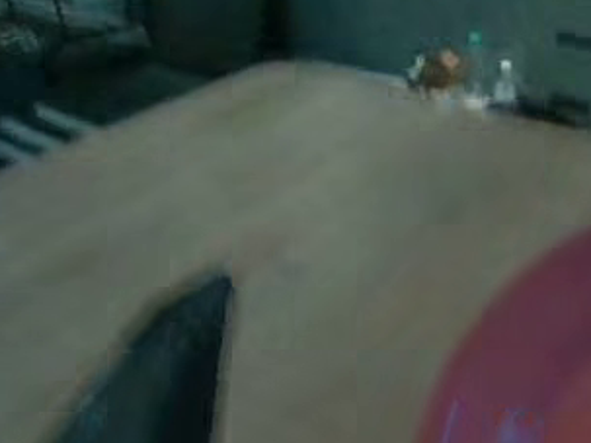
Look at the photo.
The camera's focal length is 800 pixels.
viewer distance to the spot at pixel x=414, y=297 - 46.2cm.
viewer distance to the spot at pixel x=357, y=432 - 36.7cm.
viewer distance to the spot at pixel x=6, y=254 - 53.1cm.
